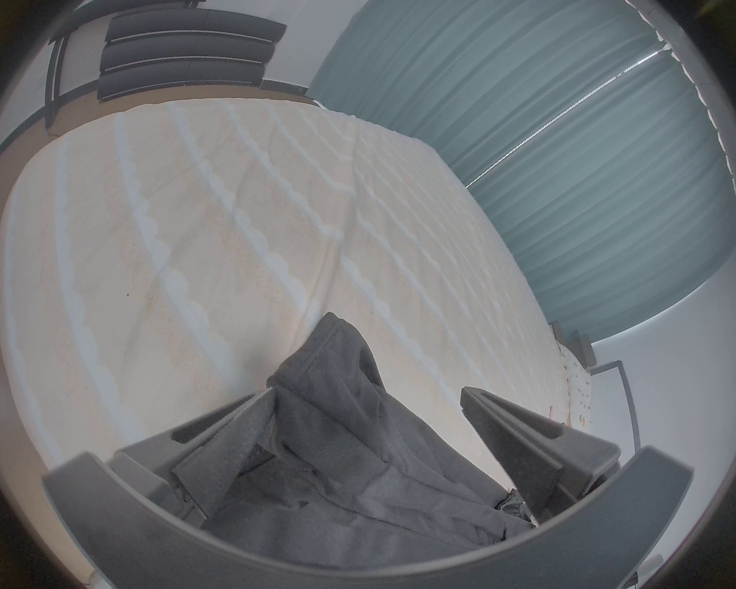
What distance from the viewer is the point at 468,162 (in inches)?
44.48

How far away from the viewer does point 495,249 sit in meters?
0.72

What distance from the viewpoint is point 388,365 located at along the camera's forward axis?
0.19m

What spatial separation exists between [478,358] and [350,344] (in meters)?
0.25

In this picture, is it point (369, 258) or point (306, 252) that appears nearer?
point (306, 252)

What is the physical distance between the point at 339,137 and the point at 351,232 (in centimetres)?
26.7

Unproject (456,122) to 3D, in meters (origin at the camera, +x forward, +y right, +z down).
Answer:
(1.026, 0.592, -1.145)

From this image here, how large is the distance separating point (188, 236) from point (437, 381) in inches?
11.30

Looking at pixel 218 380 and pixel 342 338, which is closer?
pixel 218 380

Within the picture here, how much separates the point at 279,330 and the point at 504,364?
1.411 feet

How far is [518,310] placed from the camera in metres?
0.60

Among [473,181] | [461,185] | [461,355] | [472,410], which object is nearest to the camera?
[472,410]

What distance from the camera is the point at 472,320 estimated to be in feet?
1.11

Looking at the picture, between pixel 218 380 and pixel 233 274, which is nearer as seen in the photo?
pixel 218 380

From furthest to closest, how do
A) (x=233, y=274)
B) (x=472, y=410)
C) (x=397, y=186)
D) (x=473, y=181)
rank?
1. (x=473, y=181)
2. (x=397, y=186)
3. (x=233, y=274)
4. (x=472, y=410)

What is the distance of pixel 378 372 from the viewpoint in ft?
0.56

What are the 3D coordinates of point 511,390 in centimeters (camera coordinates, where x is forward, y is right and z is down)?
(34.6, 30.0, 20.1)

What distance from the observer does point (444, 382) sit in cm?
23.2

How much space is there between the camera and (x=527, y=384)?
421 mm

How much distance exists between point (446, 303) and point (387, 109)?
1685mm

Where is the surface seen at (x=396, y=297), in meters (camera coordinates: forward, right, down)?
(0.239, 0.034, 0.003)

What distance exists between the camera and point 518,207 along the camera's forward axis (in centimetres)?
110.2

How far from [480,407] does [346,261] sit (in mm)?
179
